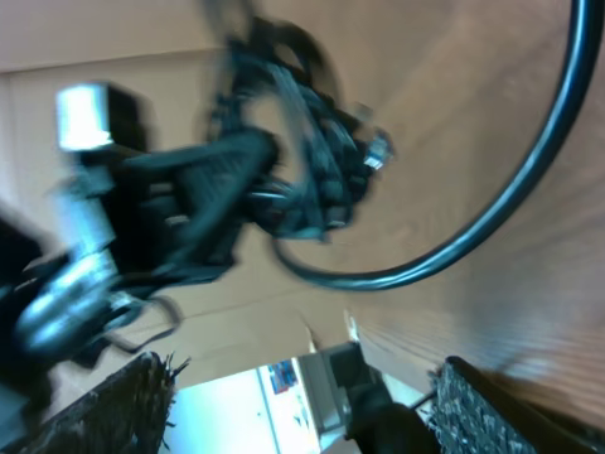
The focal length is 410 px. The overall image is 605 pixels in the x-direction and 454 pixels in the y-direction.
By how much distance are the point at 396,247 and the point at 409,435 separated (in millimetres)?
284

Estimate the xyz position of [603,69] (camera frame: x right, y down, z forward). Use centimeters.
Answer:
(18.5, -9.6, 24.5)

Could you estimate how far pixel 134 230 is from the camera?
216 millimetres

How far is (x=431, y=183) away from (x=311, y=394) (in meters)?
3.62

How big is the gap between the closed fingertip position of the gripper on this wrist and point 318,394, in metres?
3.94

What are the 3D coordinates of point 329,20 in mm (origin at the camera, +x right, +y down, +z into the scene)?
(43, -324, 639)

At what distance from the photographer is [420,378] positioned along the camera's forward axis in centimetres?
64.6

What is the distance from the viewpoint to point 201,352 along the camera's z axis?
0.92 meters

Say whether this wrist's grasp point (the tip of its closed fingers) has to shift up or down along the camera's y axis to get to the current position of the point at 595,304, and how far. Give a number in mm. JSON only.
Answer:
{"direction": "down", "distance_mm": 22}

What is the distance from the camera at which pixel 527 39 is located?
293 millimetres

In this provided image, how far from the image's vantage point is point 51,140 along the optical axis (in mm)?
946

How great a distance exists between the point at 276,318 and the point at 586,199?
76.6 cm

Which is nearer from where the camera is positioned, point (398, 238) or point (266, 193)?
point (266, 193)

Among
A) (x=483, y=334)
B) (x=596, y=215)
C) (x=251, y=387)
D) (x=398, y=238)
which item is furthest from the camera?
(x=251, y=387)

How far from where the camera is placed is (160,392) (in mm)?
91

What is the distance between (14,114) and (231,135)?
0.97 meters

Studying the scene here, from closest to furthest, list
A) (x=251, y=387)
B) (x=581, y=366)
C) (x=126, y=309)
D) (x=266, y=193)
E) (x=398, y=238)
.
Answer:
(x=266, y=193) < (x=126, y=309) < (x=581, y=366) < (x=398, y=238) < (x=251, y=387)

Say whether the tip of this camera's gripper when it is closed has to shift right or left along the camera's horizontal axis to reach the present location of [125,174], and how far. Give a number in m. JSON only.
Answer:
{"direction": "left", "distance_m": 0.095}

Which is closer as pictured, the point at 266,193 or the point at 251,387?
the point at 266,193

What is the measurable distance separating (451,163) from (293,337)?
0.66 m

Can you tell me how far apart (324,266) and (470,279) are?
0.59m

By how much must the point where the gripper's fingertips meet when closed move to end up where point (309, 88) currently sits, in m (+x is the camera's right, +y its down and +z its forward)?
(0.001, -0.085, 0.053)

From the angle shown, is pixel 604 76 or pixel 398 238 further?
pixel 398 238

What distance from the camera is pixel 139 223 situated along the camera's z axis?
21.6cm

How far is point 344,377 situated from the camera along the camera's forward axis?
3810 mm

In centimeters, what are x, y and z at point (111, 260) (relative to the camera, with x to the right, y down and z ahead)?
(-9.3, 1.6, 19.9)

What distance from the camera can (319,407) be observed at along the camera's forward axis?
372.5 cm
